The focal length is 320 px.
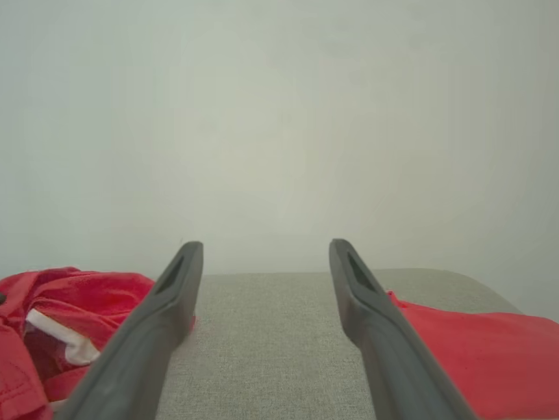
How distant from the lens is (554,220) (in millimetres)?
592

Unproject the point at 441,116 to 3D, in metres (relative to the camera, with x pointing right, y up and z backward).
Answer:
(0.268, 0.154, -0.545)

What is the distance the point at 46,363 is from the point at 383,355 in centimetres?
26.7

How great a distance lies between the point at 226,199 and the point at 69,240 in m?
0.305

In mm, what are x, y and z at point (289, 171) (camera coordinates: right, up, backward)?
(17, 65, -561)

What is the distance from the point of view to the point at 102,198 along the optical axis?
56.7 centimetres

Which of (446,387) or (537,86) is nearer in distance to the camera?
(446,387)

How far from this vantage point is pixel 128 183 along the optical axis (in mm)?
560

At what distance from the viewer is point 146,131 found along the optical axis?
1.771ft

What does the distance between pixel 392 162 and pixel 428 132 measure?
75 mm

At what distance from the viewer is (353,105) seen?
53.8 cm

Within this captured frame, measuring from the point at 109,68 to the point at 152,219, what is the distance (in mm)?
248

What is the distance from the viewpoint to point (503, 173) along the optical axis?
22.39 inches

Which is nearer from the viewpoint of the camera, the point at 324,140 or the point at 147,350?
the point at 147,350

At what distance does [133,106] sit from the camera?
530mm

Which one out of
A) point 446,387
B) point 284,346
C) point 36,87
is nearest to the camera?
point 446,387

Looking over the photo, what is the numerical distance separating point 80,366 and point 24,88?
19.53 inches

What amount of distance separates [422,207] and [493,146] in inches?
6.01

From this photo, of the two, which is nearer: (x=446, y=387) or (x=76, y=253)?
(x=446, y=387)

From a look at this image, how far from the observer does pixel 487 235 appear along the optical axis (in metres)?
0.597

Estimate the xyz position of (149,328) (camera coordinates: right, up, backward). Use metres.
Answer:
(-0.031, -0.028, -0.073)

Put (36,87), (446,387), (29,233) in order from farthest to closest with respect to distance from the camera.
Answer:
(29,233) → (36,87) → (446,387)

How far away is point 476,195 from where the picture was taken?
57.7cm
